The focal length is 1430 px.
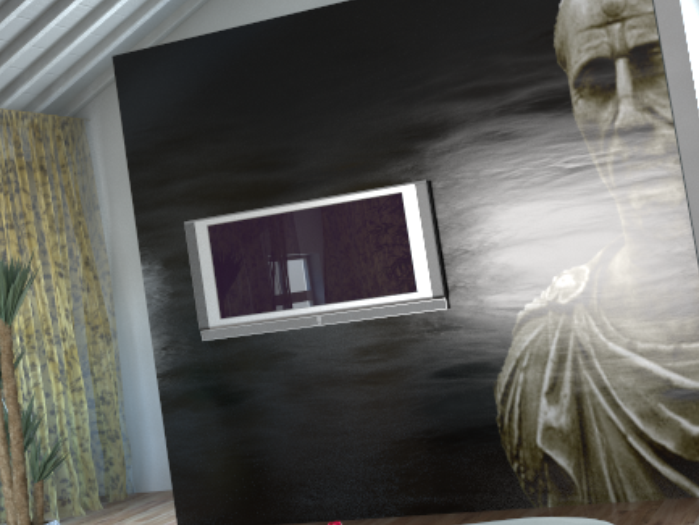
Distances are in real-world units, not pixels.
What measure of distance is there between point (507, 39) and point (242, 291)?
6.09ft

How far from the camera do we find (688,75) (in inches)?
267

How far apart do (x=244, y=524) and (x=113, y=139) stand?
320cm

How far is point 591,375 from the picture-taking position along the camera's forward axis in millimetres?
6965

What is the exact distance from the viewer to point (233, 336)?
7.52 meters

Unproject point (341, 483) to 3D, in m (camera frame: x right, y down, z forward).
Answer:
(-0.05, 1.12, 7.39)

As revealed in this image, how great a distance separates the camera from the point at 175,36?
31.1ft

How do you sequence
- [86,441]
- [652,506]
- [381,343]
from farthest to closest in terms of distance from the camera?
[86,441] > [381,343] > [652,506]

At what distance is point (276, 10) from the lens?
30.3 ft

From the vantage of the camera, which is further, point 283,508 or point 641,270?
point 283,508

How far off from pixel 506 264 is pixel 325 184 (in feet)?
3.29

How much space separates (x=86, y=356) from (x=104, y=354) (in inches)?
211

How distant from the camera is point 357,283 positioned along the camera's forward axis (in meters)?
7.28

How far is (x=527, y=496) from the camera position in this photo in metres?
7.08

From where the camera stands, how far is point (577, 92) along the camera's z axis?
6.94 m

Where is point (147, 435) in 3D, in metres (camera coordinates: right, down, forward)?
(-1.36, 1.16, 9.62)

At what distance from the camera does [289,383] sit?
7.47 meters

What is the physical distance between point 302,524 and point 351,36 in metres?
2.50

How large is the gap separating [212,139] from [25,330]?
13541 mm

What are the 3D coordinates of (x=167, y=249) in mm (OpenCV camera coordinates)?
(-981, -68, 7675)

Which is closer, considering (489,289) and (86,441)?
(489,289)

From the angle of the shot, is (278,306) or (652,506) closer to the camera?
(652,506)

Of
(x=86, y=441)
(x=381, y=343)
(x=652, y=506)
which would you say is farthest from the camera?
(x=86, y=441)
